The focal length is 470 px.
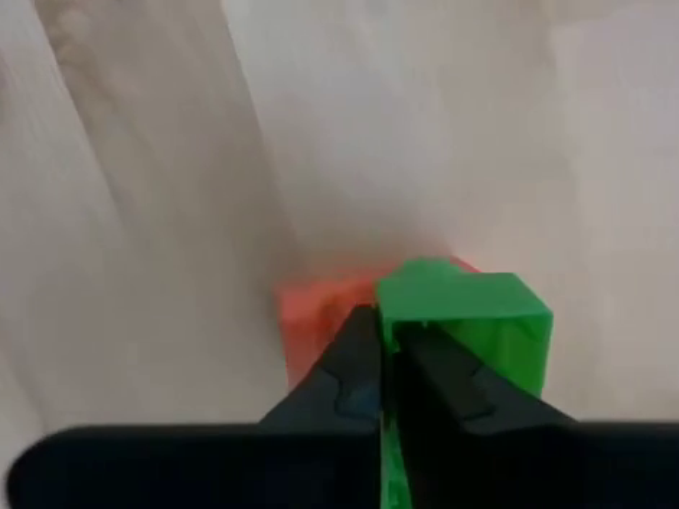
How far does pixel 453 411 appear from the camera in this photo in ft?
0.202

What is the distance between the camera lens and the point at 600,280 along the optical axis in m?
0.181

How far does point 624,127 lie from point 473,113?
2.26 inches

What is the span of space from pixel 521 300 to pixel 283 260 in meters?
0.083

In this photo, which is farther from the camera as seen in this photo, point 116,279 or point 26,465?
point 116,279

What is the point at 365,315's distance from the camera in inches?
3.88

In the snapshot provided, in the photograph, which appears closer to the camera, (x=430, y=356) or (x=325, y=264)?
(x=430, y=356)

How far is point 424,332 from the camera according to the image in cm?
8.9

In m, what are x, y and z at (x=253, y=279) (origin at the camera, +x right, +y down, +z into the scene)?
(-0.030, 0.008, 0.161)

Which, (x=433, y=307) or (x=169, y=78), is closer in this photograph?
(x=433, y=307)

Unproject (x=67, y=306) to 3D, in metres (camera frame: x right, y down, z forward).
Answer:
(-0.090, 0.017, 0.153)

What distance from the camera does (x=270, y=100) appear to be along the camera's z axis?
148 millimetres

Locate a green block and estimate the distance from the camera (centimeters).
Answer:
(472, 326), 9.5 centimeters

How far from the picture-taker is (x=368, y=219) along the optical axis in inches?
6.37

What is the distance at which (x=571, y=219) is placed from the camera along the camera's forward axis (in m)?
0.173

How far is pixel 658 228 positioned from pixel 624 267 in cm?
1.9

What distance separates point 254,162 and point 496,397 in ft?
0.367

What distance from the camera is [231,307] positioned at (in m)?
0.162
